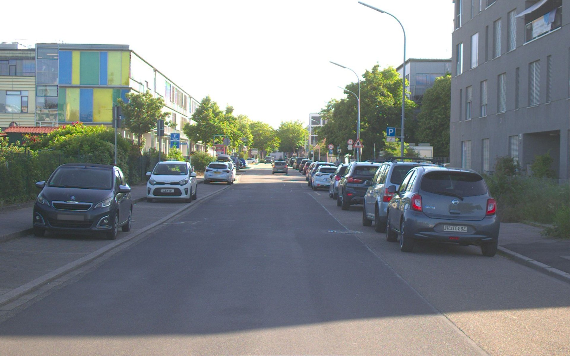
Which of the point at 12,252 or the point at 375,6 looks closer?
the point at 12,252

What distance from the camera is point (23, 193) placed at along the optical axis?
2750 centimetres

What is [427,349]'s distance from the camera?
852cm

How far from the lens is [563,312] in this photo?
11067 mm

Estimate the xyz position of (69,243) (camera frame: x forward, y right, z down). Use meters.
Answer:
(18.43, -3.87, 1.24)

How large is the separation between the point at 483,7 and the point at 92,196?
5822 centimetres

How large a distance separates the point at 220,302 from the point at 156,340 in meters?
2.50

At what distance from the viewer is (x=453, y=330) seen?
31.2 feet

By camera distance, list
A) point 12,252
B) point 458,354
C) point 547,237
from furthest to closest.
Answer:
point 547,237 > point 12,252 > point 458,354

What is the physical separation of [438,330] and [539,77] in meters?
49.3

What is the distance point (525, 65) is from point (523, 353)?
53.4m

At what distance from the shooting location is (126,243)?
19.1m

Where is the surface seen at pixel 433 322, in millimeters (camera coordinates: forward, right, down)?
(9902, 1461, 1430)

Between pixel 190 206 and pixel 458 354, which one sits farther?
pixel 190 206

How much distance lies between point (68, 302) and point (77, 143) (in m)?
30.9

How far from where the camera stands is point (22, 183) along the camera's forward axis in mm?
27314

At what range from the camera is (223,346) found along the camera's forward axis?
8.46 m

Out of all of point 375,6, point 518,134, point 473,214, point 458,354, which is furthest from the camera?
point 518,134

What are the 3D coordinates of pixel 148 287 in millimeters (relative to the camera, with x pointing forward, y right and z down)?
(12417, -1647, 1374)

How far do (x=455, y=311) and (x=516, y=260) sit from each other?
23.8 feet

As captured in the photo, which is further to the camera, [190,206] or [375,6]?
[375,6]

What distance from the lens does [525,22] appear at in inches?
2349

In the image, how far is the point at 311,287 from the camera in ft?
40.9
